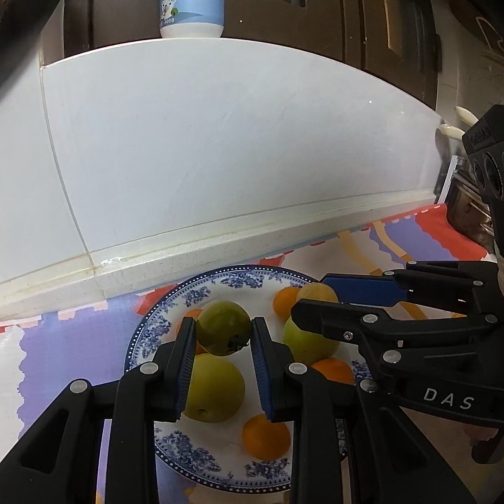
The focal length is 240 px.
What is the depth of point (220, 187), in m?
0.23
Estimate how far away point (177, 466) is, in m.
0.11
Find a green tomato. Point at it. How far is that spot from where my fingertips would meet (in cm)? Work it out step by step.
Where the fingertips would meet: at (222, 325), depth ≈ 13.1 cm
Green tomato: at (222, 324), depth ≈ 10.5 cm
Ahead = object depth - fingertip depth = 10.5 - 13.1 = -2.6 cm
Right of the fingertips ≈ 0.0 cm
Down from the fingertips ≈ -0.7 cm
Distance = √(ahead² + right² + down²) = √((-2.6)² + 0.0² + (-0.7)²) = 2.7 cm
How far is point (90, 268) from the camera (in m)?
0.22
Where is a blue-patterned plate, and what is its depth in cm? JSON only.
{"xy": [207, 454], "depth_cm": 12.4}
